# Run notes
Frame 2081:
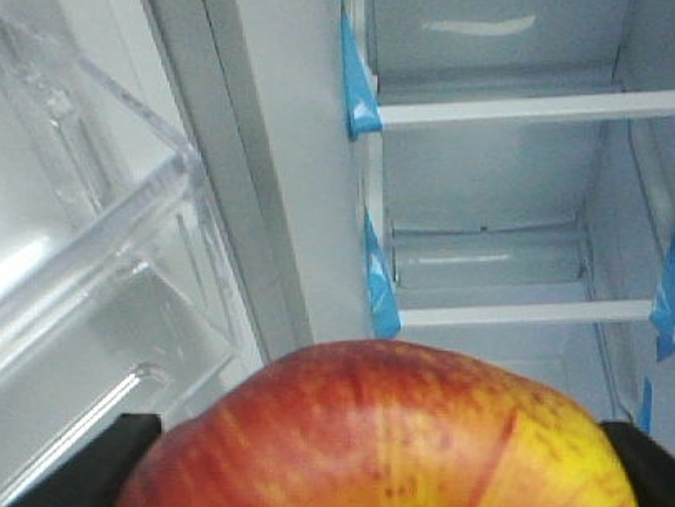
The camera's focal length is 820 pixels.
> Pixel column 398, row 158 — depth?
about 1.020 m
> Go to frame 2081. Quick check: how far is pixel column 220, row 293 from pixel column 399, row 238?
about 0.915 m
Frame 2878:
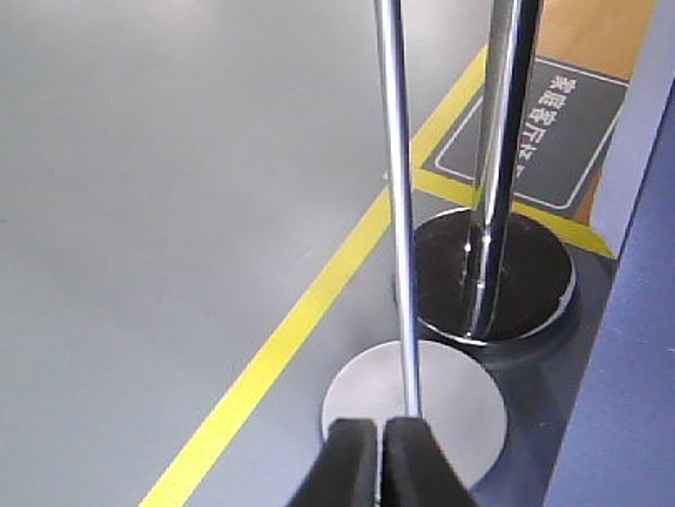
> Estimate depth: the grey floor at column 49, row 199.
about 1.572 m
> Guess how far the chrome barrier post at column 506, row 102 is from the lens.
about 0.970 m
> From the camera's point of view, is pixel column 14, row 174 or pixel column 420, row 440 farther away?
pixel column 14, row 174
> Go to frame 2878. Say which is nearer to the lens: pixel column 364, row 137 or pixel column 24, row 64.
pixel column 364, row 137
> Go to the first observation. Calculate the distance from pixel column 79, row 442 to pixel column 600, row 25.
about 0.804 m
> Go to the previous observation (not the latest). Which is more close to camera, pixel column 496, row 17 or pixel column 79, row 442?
pixel column 79, row 442
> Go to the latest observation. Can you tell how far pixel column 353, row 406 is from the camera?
about 1.175 m
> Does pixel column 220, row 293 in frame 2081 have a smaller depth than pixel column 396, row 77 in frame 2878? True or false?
true
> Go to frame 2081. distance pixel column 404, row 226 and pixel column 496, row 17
about 0.331 m
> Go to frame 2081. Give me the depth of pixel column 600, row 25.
about 0.888 m
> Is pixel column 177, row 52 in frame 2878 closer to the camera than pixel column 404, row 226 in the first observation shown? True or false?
false
